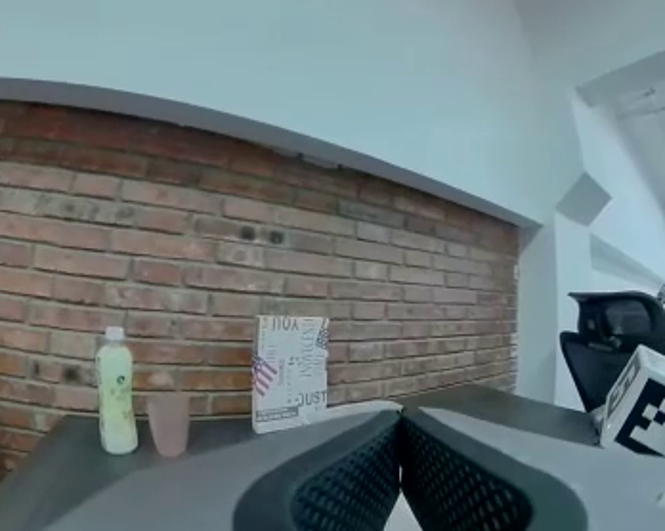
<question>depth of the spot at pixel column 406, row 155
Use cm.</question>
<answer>78 cm</answer>
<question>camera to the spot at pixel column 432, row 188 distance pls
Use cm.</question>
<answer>88 cm</answer>
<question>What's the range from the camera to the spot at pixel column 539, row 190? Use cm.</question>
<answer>107 cm</answer>
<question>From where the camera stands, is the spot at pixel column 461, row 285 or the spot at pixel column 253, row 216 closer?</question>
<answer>the spot at pixel column 253, row 216</answer>
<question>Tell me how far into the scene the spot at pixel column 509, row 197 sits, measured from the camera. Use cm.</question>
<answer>97 cm</answer>
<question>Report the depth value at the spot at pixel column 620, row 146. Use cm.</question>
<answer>188 cm</answer>
